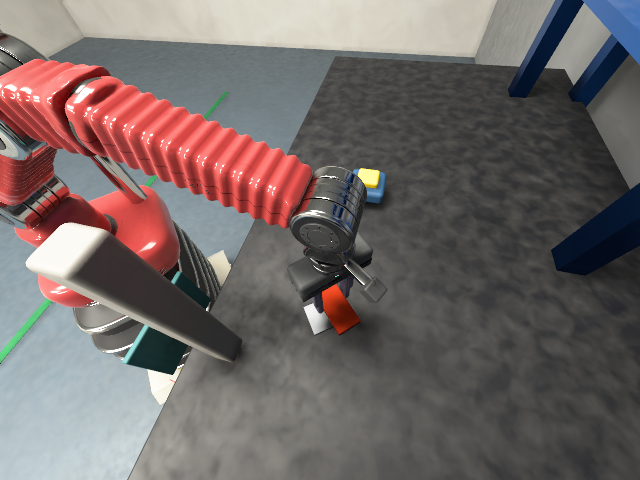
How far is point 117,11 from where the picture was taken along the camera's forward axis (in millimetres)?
3557

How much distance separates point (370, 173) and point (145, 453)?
77.1 cm

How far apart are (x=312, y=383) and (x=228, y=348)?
179 mm

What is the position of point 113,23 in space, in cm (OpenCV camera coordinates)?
(-294.1, -308.3, 370.2)

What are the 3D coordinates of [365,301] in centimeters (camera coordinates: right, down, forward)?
(10.5, 14.3, 60.2)

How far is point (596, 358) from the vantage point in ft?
1.69

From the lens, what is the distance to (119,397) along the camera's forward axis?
1.24 m

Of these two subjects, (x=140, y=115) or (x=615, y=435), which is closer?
(x=140, y=115)

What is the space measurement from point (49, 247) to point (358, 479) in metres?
0.53

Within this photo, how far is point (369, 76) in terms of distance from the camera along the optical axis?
3.916ft

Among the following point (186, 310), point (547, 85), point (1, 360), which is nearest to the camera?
point (186, 310)

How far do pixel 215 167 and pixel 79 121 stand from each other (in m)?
0.14

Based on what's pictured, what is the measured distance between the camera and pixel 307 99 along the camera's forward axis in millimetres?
2663

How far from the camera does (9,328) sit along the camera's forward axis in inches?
57.43

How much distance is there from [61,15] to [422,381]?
19.803 feet

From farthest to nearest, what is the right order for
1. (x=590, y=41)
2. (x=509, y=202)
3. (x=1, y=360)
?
(x=1, y=360)
(x=590, y=41)
(x=509, y=202)

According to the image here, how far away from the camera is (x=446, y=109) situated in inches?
40.07

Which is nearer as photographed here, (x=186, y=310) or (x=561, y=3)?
(x=186, y=310)

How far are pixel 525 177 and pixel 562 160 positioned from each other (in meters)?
0.16

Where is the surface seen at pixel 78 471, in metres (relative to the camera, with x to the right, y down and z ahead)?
(-1.018, 0.976, 1.096)

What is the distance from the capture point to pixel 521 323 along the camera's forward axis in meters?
0.56

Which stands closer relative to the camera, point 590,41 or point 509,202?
point 509,202

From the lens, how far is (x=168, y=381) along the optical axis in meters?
1.13
